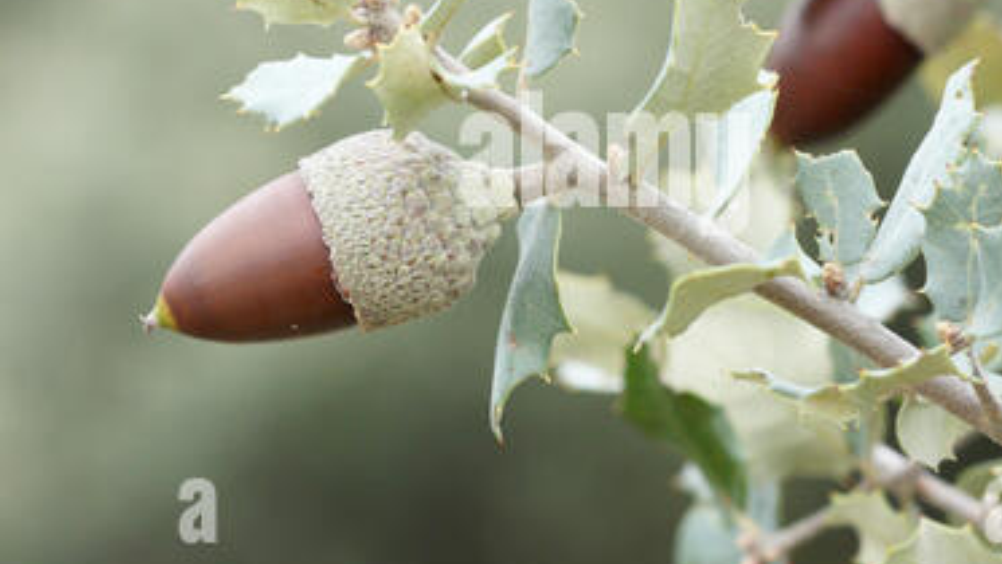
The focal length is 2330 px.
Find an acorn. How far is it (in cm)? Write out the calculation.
Location: (339, 243)
Edges: (146, 318), (511, 186)
Size in the image = sqrt((511 - 146)^2 + (318 - 186)^2) = 388 px
Actual size: about 3.5 cm
Distance from the camera = focal length * actual size / size in the image = 2330 * 3.5 / 388 = 21.0 cm
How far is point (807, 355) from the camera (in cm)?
27.3
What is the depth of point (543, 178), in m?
0.202
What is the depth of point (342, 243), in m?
0.209
